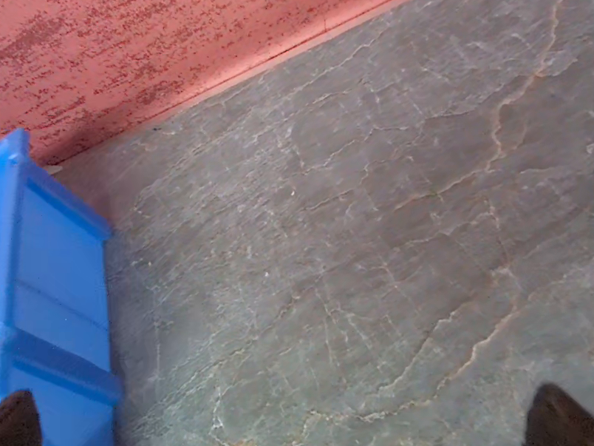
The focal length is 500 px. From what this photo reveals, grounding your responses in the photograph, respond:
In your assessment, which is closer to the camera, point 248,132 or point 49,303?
point 49,303

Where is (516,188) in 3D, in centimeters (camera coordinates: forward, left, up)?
(32.0, -13.7, 2.2)

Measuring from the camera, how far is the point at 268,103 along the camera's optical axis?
444 mm

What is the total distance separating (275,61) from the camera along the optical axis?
0.467 metres

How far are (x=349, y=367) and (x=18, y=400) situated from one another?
0.780 ft

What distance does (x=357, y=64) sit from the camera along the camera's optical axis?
0.421m

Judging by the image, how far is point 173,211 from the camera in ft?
1.409

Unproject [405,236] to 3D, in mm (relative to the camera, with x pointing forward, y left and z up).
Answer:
(335, -71, -6)

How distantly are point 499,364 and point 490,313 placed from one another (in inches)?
1.01

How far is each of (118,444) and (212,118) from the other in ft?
0.847

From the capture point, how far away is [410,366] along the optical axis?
0.989 ft

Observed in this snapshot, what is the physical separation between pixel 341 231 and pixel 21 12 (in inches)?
13.01

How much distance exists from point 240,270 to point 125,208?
148 millimetres

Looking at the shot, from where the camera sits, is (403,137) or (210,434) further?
(403,137)

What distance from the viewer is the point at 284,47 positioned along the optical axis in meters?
0.493

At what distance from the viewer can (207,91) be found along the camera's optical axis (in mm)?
497

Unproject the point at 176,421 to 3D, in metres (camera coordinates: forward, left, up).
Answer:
(0.340, 0.078, -0.116)

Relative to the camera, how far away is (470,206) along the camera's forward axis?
12.87 inches

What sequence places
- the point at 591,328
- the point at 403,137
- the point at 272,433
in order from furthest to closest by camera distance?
the point at 403,137 → the point at 272,433 → the point at 591,328

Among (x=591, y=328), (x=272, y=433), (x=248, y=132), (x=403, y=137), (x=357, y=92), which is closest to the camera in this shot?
(x=591, y=328)

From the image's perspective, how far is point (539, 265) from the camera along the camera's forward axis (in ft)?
0.972

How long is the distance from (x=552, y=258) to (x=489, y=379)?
0.073 m

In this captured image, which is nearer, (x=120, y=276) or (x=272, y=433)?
(x=272, y=433)
